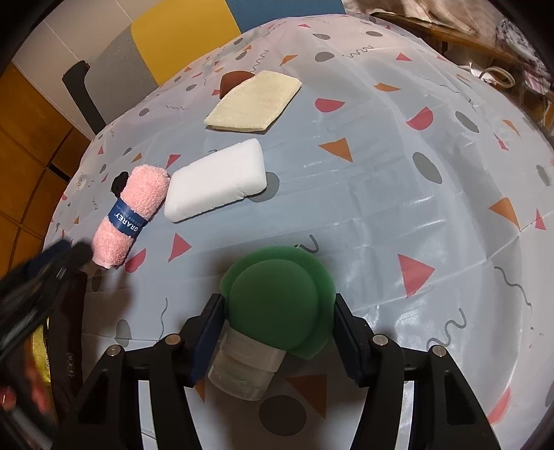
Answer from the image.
Range to the surface at column 275, row 204? -> about 6.4 inches
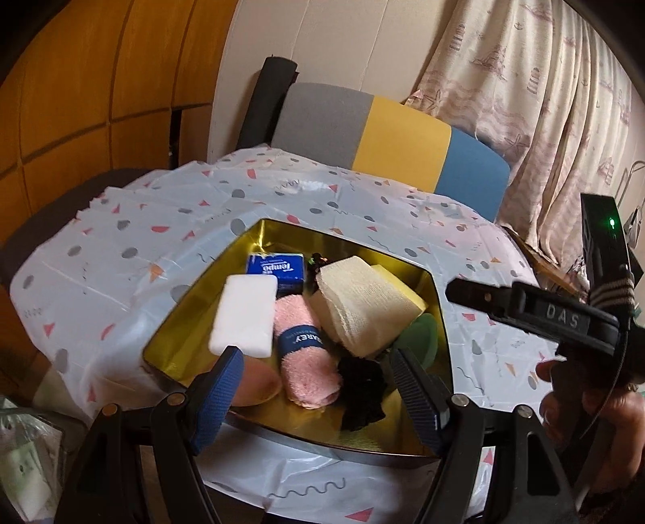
Range to the surface at column 350, row 288? -> about 9.6 inches
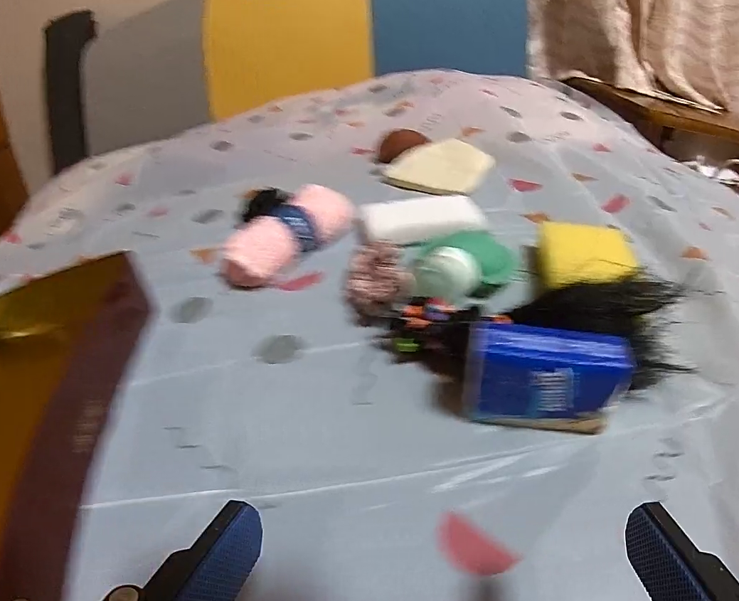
Range to the surface at column 263, row 310? -> about 12.4 inches
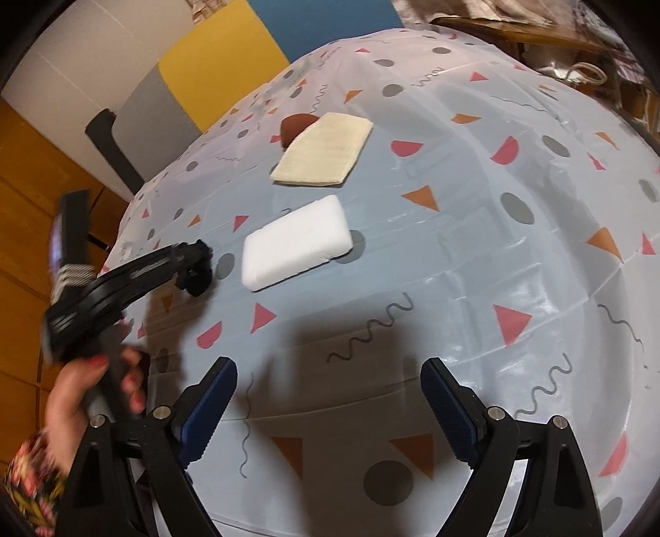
Range to the surface at column 328, row 353? -> about 6.7 inches
